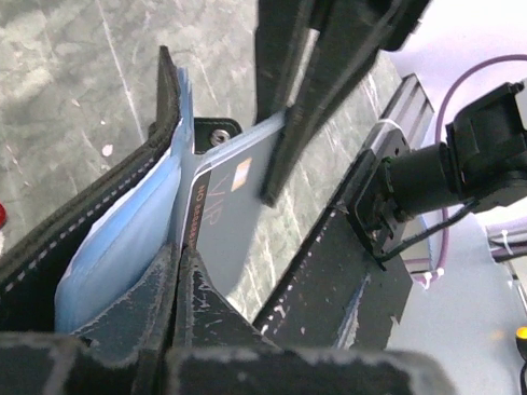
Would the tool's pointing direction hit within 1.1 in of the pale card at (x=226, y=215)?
Yep
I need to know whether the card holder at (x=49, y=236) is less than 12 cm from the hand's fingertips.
Yep
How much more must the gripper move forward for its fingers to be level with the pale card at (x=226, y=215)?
2 cm
